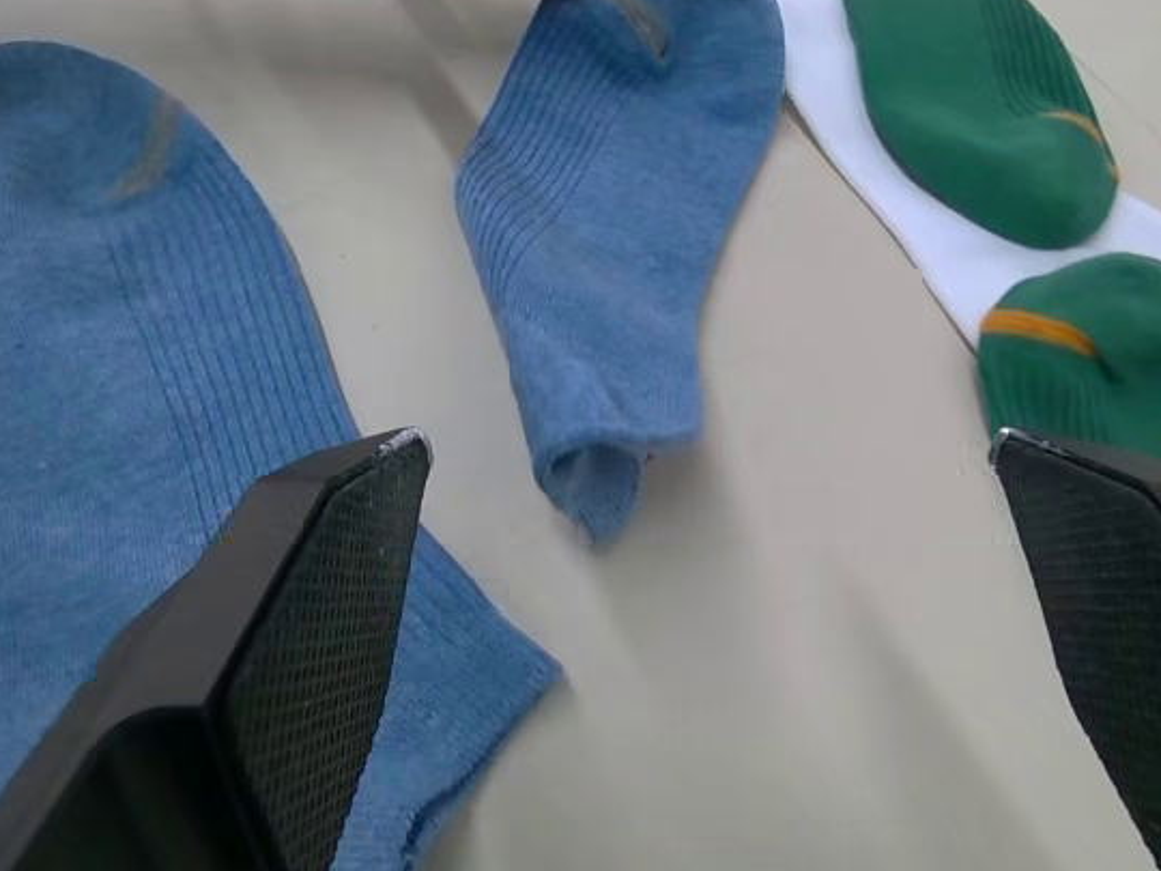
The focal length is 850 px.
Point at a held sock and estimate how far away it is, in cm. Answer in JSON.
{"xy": [615, 222], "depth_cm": 22.6}
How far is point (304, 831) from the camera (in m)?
0.067
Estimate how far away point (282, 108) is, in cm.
23.5
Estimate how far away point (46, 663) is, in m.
0.149
